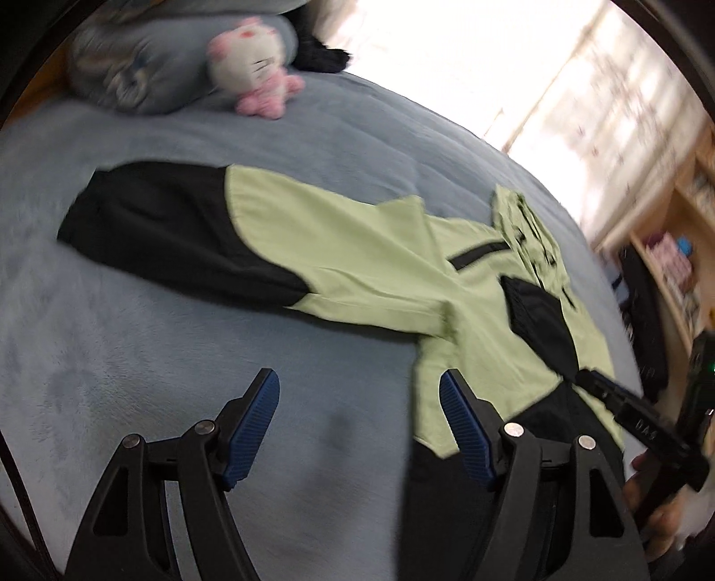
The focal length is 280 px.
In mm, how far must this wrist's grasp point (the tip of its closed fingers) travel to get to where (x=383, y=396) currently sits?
82

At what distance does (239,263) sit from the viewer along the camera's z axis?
188 mm

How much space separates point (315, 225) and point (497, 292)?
241 millimetres

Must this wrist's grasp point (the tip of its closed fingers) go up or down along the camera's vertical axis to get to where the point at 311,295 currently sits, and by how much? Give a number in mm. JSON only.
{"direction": "up", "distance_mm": 40}

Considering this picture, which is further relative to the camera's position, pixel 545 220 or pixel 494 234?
pixel 545 220

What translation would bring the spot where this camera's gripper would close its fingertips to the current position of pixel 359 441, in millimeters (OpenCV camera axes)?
(3, 62, 45)

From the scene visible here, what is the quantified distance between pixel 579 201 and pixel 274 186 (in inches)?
57.77

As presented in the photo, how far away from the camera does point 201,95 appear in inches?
12.93

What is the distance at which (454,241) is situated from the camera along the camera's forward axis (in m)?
0.355

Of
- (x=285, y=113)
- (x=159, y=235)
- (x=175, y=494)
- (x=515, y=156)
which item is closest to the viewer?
(x=175, y=494)

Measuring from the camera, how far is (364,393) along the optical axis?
0.197m

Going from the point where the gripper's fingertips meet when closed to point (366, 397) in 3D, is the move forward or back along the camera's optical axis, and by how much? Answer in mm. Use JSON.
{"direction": "forward", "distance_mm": 66}

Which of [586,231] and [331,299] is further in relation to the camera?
[586,231]

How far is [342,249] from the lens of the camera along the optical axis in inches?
9.84

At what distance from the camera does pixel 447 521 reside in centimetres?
14.7

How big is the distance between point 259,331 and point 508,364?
0.241 m

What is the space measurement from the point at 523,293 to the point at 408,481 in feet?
1.038

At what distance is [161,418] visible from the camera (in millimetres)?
135

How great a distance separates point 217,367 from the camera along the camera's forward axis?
169 mm

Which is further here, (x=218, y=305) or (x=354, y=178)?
(x=354, y=178)

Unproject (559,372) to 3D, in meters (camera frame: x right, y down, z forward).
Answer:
(0.281, 0.095, 0.295)

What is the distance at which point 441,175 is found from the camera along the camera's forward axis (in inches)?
19.30

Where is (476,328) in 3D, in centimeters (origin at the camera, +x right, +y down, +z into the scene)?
(11.6, 2.4, 24.8)

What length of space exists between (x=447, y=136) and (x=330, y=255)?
72.8cm

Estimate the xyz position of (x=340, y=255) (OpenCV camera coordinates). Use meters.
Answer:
(-0.013, -0.042, 0.243)

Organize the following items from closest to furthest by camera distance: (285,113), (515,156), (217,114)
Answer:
1. (217,114)
2. (285,113)
3. (515,156)

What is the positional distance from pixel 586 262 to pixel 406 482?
3.092ft
